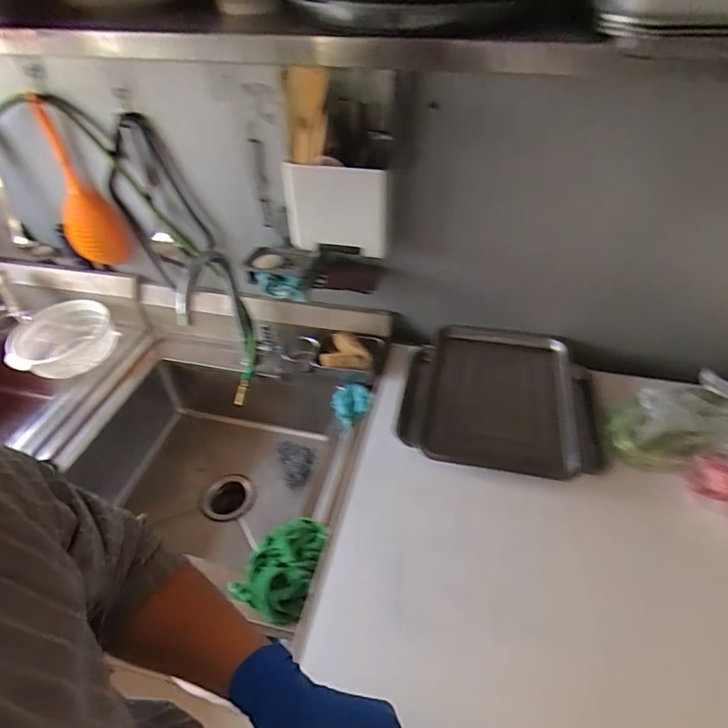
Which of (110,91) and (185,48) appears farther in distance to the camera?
(110,91)

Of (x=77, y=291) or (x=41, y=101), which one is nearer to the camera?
(x=41, y=101)

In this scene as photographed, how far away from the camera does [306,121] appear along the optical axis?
0.685m

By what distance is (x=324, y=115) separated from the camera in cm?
67.7

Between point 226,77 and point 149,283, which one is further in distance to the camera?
point 149,283

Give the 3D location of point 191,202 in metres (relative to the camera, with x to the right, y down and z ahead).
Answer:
(-0.348, -0.327, 0.923)

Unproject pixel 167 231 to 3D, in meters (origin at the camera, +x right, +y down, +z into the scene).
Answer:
(-0.415, -0.280, 0.968)

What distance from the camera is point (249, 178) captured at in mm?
852

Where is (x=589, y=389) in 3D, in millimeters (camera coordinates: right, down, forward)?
(421, 47, 852)

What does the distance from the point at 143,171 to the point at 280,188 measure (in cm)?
29.9

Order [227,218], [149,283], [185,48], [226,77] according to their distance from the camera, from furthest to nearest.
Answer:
1. [149,283]
2. [227,218]
3. [226,77]
4. [185,48]

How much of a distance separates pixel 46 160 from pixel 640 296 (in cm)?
125.4

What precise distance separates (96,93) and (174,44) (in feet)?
1.499

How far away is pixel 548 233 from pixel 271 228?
1.704 feet

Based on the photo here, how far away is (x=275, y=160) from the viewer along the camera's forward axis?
77.4 cm

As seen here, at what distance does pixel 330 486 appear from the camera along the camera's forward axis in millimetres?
825

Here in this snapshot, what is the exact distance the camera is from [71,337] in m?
1.183

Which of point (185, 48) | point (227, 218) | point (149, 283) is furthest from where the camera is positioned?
point (149, 283)

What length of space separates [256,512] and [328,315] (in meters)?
0.461

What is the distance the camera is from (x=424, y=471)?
72.0 cm

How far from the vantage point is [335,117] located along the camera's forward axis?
26.10 inches

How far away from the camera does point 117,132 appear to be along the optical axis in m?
0.845

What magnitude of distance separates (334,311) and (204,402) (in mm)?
425
